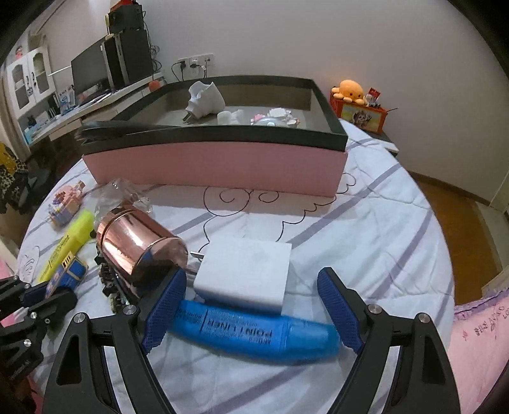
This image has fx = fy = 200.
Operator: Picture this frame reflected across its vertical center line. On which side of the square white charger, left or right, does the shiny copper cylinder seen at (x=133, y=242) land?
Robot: right
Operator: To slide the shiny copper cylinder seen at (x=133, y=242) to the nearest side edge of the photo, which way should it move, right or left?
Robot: left
